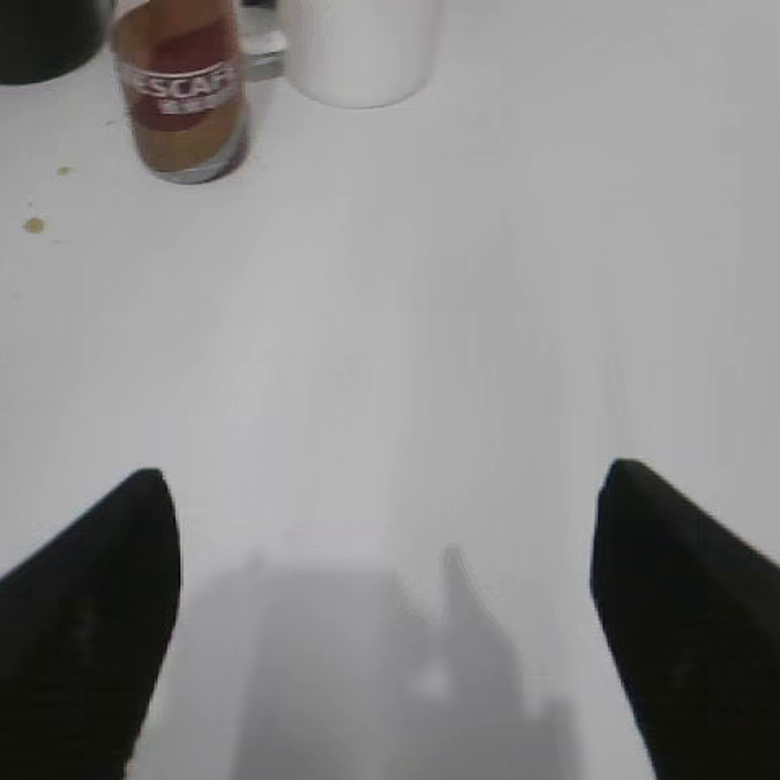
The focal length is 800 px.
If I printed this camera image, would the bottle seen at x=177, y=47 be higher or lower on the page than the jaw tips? Higher
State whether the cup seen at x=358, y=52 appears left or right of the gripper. Left
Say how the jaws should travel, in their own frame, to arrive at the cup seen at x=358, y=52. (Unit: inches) 0.4 inches left, 1.9 inches up and 12.8 inches forward
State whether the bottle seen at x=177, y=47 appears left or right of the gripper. Left
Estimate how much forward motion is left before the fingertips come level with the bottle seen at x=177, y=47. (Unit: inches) 10.2 inches
